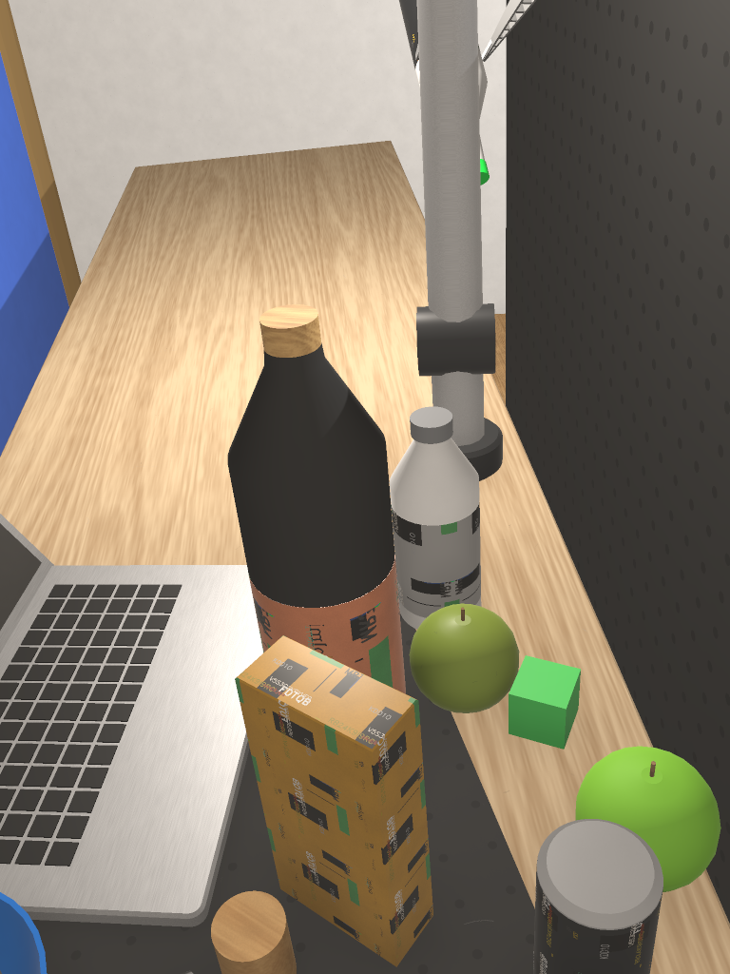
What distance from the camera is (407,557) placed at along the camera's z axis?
699 mm

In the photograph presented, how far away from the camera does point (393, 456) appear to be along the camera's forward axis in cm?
95.5

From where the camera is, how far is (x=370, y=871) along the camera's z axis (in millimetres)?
474

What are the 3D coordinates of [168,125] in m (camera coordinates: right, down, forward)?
(-0.679, -1.252, 3.265)

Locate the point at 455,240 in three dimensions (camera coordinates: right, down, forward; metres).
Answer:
(0.078, -0.211, 0.808)

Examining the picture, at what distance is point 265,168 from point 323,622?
1.57 metres

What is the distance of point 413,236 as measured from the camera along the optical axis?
1502 millimetres

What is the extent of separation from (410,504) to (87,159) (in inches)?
123.27

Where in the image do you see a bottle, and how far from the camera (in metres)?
(316,506), 0.490 metres

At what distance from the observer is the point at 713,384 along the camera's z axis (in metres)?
1.09

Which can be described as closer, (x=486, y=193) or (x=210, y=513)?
(x=210, y=513)

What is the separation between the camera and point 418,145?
3172mm

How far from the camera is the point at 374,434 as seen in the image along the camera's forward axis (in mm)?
509

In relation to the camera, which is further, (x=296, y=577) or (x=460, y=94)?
(x=460, y=94)

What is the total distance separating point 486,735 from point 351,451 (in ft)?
0.85

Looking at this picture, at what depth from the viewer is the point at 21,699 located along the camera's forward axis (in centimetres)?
68.8

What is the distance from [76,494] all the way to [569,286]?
1.04 meters

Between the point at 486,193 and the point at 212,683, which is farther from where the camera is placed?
the point at 486,193
